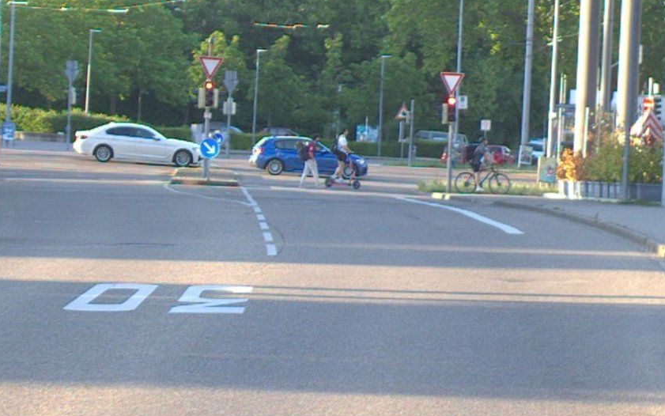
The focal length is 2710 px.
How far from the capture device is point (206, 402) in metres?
15.6

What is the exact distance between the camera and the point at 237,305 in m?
24.0

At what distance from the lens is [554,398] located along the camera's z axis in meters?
16.3

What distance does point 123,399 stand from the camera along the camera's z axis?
617 inches

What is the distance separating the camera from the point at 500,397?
16262mm

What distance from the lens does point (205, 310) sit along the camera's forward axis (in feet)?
76.4

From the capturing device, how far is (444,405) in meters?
15.8
